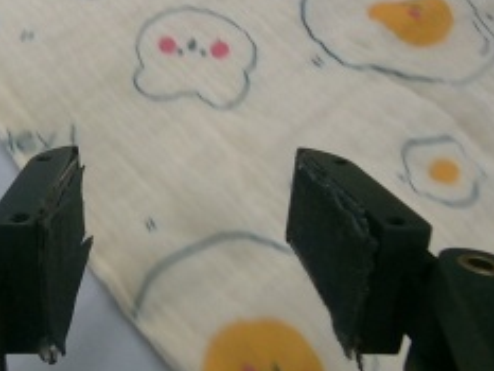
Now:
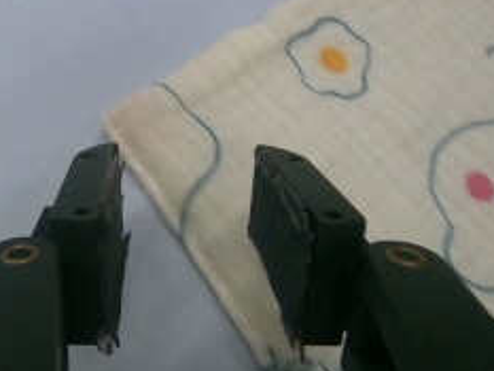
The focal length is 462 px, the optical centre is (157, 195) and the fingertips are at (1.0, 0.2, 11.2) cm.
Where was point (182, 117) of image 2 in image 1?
out of view
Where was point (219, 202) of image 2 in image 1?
out of view
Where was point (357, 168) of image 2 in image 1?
[86, 34]
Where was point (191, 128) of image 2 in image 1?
out of view
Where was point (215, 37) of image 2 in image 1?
out of view
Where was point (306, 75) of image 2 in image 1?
out of view
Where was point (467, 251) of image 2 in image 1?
[148, 79]
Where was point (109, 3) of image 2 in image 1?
out of view
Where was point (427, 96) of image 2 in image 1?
out of view
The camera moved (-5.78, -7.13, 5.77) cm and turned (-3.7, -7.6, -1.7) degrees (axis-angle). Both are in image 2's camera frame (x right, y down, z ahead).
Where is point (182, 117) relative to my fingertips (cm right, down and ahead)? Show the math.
Same point in image 1: out of view, so can't triangulate
Estimated depth ≈ 13.9 cm
Right of the camera = (x - centre x) · depth / focal length = (182 - 157) · 13.9 / 462 = 0.8 cm
Down from the camera = (y - centre y) · depth / focal length = (117 - 195) · 13.9 / 462 = -2.3 cm
Offset = (right, down, depth) - fingertips = (0.8, -2.3, 13.9) - (1.0, 0.2, 11.2) = (-0.2, -2.5, 2.7) cm
Would the fingertips close on that exact spot? no
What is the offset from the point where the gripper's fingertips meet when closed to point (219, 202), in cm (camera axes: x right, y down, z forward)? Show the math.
Same point in image 1: out of view, so can't triangulate
Estimated depth ≈ 12.8 cm
Right of the camera = (x - centre x) · depth / focal length = (219 - 157) · 12.8 / 462 = 1.7 cm
Down from the camera = (y - centre y) · depth / focal length = (202 - 195) · 12.8 / 462 = 0.2 cm
Offset = (right, down, depth) - fingertips = (1.7, 0.2, 12.8) - (1.0, 0.2, 11.2) = (0.7, 0.0, 1.6) cm
Would the fingertips close on that exact spot? no
